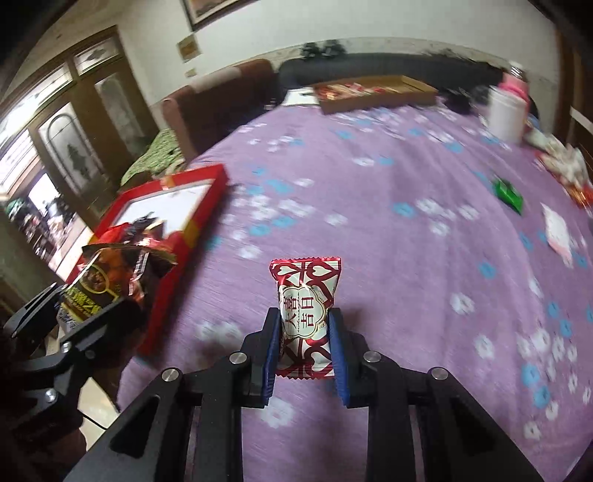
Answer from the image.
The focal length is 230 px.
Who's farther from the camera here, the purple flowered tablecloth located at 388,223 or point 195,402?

Farther: the purple flowered tablecloth located at 388,223

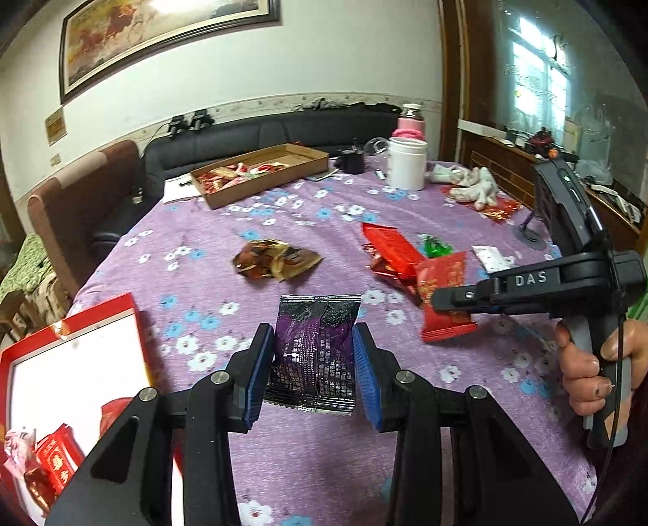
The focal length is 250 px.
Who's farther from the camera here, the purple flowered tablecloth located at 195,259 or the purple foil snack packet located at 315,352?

Farther: the purple flowered tablecloth

